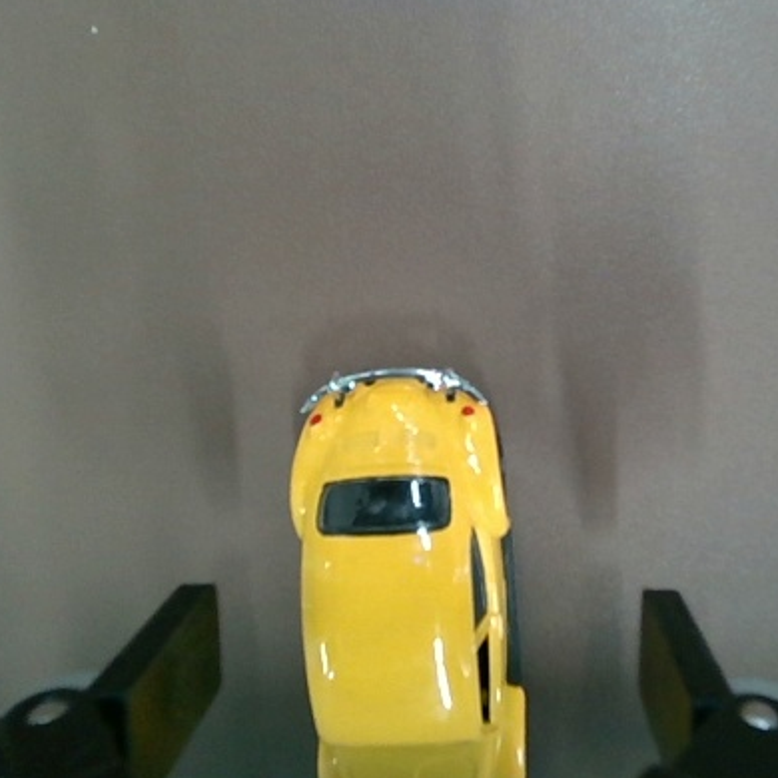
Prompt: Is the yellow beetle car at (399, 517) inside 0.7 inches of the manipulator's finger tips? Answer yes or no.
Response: no

